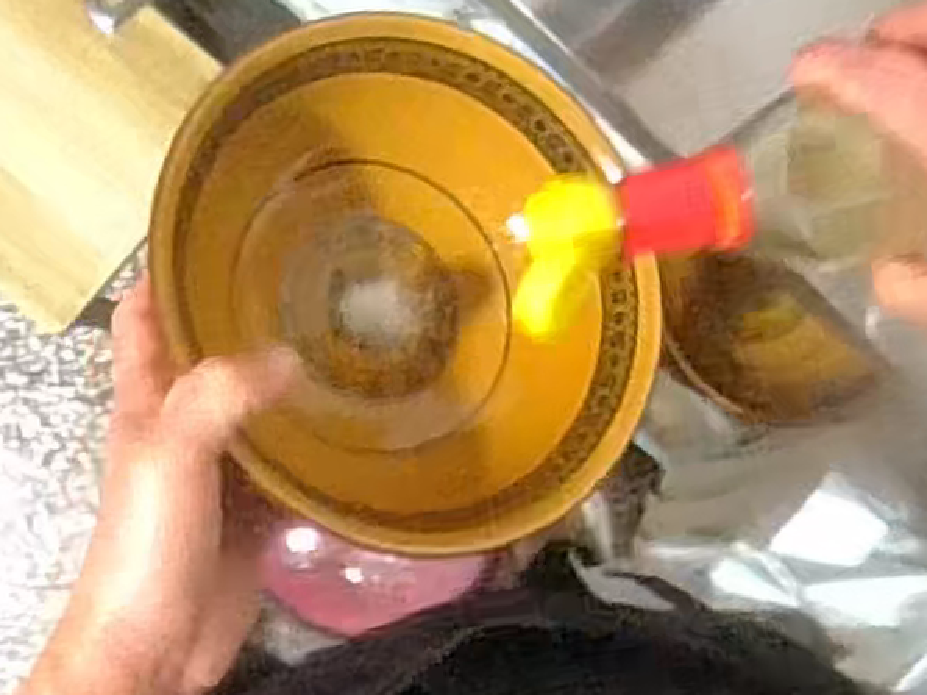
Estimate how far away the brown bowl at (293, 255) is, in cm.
43.2
